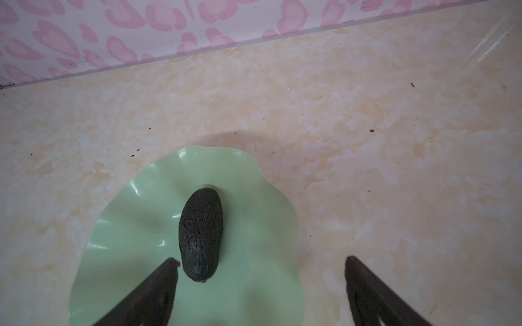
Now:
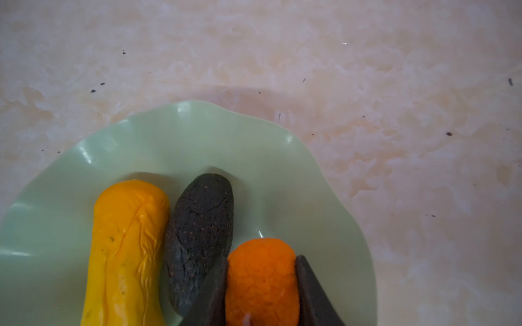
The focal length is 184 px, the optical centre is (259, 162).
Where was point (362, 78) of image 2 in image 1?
[303, 108]
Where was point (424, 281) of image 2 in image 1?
[369, 240]
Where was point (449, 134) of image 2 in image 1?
[371, 130]
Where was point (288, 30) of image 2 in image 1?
[250, 90]
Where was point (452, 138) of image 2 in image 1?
[375, 133]
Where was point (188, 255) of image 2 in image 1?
[190, 234]
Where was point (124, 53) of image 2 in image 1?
[150, 128]
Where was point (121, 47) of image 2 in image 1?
[147, 125]
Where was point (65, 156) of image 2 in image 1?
[122, 190]
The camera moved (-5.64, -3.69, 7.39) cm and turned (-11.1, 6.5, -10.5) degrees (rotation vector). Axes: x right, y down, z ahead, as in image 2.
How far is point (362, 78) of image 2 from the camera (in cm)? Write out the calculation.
Same point in image 1: (303, 108)
Lens distortion: small
Corrected for the turn = (303, 108) rotated by (11.1, -6.5, 10.5) degrees = (297, 76)
Shift in x = 297 − 362 = -65 px
Pixels from centre = 297 − 259 = 38 px
Depth = (focal length × move right − pixels from centre × move ahead) ÷ shift = (184 × (-5.64) − 38 × 7.39) ÷ (-65) = (-1037.76 − 280.82) ÷ (-65) = -1318.58 ÷ (-65) = 20.3 cm
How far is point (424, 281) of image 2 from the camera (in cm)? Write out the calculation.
Same point in image 1: (369, 240)
Lens distortion: small, but non-square pixels can throw off triangulation
Depth by eye ≈ 15.7 cm
